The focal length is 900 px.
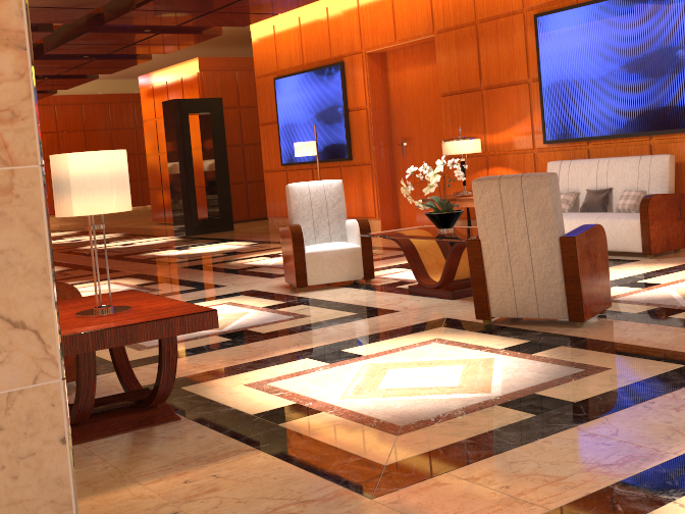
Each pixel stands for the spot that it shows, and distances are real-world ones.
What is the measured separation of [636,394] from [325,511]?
1691 millimetres

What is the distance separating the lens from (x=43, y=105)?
2635 cm

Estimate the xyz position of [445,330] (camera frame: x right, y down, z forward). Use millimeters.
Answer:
(662, 470, 5791)

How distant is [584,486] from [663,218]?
19.0 feet

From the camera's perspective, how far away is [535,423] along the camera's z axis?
12.2 ft

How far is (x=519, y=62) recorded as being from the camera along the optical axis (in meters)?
10.2

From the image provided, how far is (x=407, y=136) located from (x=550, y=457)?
9708 mm

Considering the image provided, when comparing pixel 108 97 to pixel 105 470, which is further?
pixel 108 97

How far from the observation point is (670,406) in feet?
12.4

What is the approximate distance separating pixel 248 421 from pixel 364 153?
915cm

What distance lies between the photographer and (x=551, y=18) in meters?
9.66

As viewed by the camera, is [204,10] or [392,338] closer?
[392,338]

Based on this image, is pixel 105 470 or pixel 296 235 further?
pixel 296 235

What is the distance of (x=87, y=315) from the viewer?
4.10m

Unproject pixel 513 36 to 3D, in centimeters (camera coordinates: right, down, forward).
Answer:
(197, -255, 1025)

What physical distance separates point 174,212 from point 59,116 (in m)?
11.6

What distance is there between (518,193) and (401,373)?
4.72 ft

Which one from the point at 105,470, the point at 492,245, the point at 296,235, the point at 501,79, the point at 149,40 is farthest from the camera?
the point at 149,40

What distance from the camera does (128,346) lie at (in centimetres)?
626

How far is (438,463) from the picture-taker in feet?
11.0

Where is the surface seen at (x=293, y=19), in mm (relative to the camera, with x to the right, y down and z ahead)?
(-783, -3746, 14107)

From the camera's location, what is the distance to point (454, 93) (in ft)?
36.9

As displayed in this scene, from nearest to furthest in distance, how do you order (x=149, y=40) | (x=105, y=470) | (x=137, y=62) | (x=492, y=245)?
(x=105, y=470)
(x=492, y=245)
(x=149, y=40)
(x=137, y=62)
